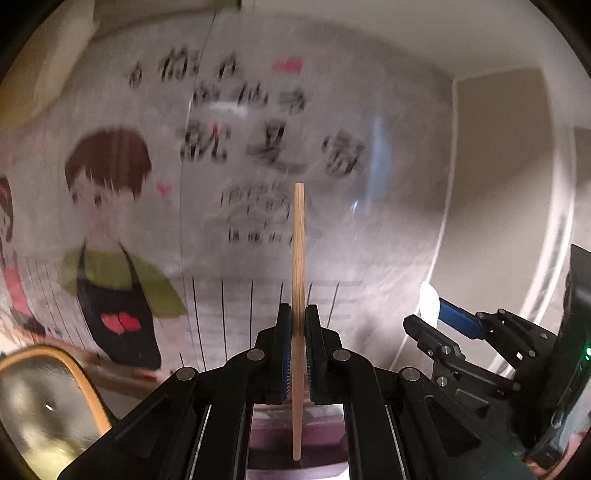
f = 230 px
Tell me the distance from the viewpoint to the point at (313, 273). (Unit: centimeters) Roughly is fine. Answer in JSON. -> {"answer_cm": 31}
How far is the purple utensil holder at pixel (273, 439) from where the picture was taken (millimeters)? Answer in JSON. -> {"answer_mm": 274}
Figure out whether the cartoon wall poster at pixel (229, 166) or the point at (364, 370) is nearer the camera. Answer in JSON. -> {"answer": "point at (364, 370)"}
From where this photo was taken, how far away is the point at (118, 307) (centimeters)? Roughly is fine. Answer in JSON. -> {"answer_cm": 27}
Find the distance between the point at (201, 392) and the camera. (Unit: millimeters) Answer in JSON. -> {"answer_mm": 62}
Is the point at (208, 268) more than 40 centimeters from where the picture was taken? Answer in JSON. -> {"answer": false}
